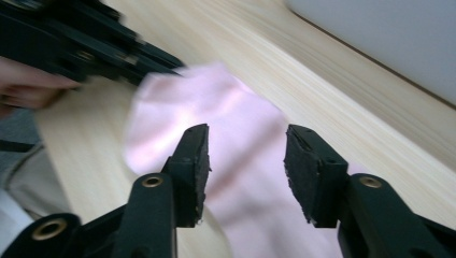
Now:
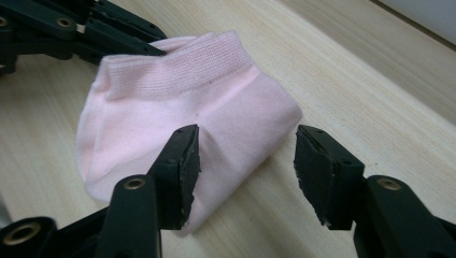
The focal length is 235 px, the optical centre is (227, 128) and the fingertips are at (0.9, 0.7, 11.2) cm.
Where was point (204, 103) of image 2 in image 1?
[213, 109]
